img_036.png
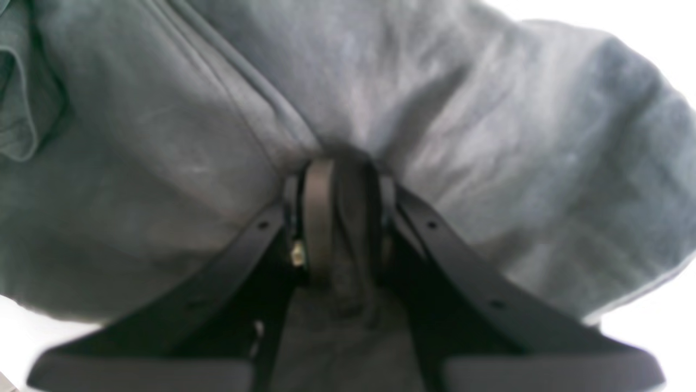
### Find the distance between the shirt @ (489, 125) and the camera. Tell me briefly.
Along the camera's viewing axis, the shirt @ (489, 125) is 11.0 cm out.

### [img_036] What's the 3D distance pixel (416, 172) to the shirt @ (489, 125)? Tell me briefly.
The real-world distance between pixel (416, 172) and the shirt @ (489, 125) is approximately 3.2 cm.

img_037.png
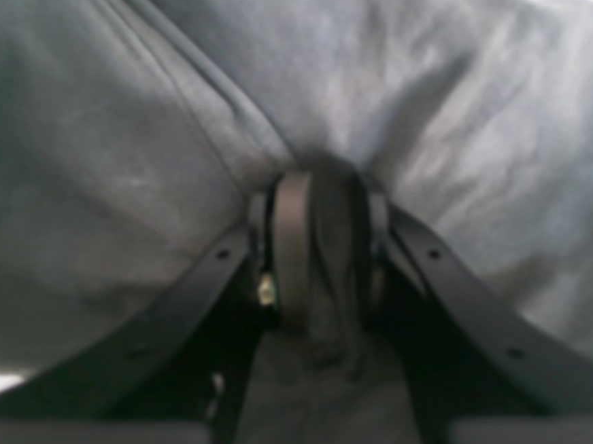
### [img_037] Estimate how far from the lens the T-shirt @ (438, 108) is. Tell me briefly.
The distance from the camera to the T-shirt @ (438, 108) is 10.4 cm.

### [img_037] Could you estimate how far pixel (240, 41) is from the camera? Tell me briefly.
The depth of pixel (240, 41) is 10.8 cm.

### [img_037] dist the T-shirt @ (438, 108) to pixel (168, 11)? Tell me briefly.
Between the T-shirt @ (438, 108) and pixel (168, 11), the distance is 8.2 cm.

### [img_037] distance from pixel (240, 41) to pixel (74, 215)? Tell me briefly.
The estimated distance from pixel (74, 215) to pixel (240, 41) is 7.0 cm.

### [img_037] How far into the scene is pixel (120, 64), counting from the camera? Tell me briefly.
Pixel (120, 64) has a depth from the camera of 11.0 cm.

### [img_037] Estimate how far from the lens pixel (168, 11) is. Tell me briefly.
Pixel (168, 11) sits 11.0 cm from the camera.

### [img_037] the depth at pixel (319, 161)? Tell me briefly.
Pixel (319, 161) appears at a camera distance of 11.0 cm.

